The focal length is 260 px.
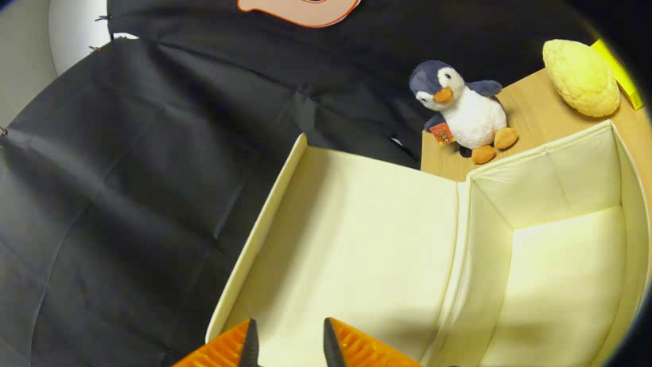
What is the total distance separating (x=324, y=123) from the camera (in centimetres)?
82.1

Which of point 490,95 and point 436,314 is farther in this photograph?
point 490,95

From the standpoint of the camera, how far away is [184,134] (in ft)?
2.00

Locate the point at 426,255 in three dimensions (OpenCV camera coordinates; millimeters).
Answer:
(89, 68, 207)

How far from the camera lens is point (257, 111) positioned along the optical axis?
2.522ft

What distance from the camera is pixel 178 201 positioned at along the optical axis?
0.52 meters

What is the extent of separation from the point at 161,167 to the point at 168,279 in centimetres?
30.1

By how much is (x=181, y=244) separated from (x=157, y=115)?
16.91 inches

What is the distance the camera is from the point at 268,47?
708mm

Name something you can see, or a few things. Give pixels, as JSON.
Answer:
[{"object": "storage box", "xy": [558, 292]}]

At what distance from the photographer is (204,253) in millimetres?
486

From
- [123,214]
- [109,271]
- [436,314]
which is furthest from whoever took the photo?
[123,214]

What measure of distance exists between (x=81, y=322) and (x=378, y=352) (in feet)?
1.86

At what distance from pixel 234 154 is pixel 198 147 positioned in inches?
3.85

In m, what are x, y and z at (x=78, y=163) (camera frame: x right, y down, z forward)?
(-0.587, -0.083, 0.417)

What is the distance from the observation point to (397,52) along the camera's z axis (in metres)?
0.59

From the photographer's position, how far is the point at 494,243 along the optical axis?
9.51 inches

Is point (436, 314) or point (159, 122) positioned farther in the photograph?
point (159, 122)
